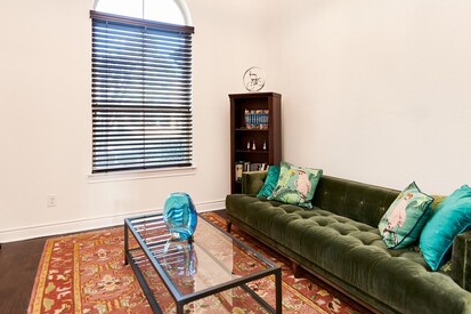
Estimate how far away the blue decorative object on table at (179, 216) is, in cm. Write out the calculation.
Endpoints: (179, 192), (179, 240)
Actual span: about 36.1 cm
Apparent span = 240 - 192 = 48 px
Focal length: about 310 px
Distance from the camera = focal length * actual span / apparent span = 310 * 36.1 / 48 = 233.1 cm
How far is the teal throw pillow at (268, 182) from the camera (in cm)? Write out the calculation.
Endpoints: (277, 165), (262, 198)
Actual span: about 38.5 cm
Apparent span = sqrt((277 - 262)^2 + (198 - 165)^2) = 36 px
Distance from the camera = focal length * actual span / apparent span = 310 * 38.5 / 36 = 331.5 cm
